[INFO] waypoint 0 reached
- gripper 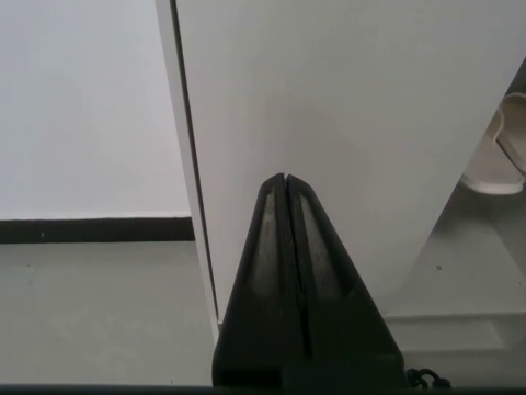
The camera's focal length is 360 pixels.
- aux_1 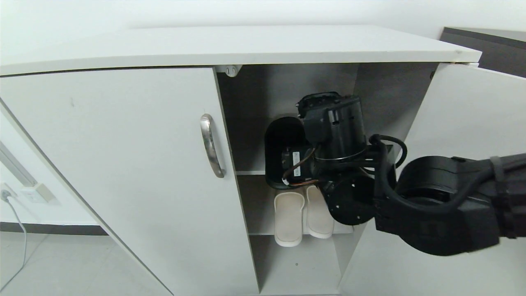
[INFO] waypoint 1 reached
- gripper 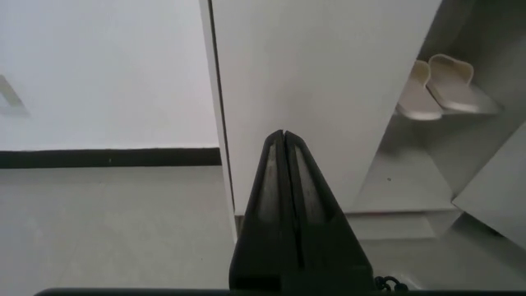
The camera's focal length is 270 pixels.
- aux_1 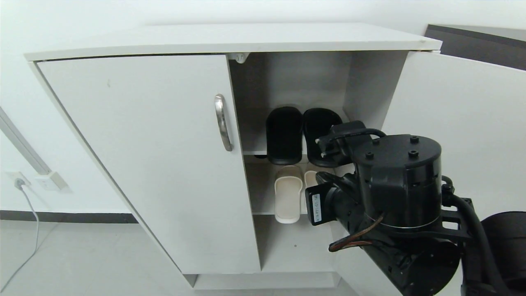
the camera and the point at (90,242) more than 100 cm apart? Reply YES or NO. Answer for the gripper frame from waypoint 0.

NO

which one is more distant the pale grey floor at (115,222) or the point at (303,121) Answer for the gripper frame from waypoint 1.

It would be the pale grey floor at (115,222).

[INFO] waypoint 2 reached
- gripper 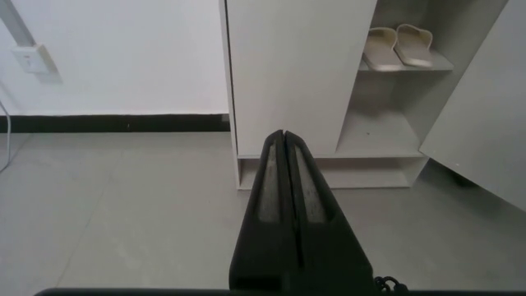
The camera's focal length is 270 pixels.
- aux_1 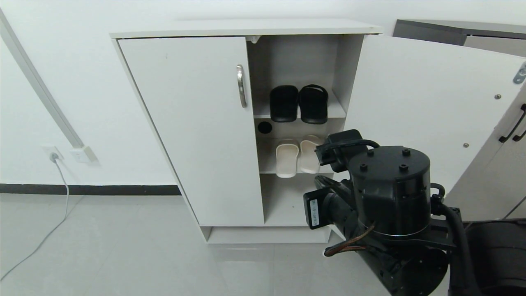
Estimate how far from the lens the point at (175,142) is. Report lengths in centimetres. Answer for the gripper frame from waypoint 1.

About 73.3 cm from the camera.

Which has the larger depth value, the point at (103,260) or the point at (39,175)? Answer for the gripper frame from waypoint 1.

The point at (39,175) is further.

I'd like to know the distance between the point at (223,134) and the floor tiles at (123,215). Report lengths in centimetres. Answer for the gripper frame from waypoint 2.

They're about 37.3 cm apart.

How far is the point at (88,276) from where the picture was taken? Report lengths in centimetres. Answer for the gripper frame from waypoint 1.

It's about 58.1 cm away.

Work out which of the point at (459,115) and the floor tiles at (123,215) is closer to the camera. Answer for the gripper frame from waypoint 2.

the point at (459,115)

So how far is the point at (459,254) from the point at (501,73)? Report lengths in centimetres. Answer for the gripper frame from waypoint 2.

The distance is about 41.1 cm.

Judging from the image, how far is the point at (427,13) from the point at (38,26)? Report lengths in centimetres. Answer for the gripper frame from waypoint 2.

About 95.7 cm apart.

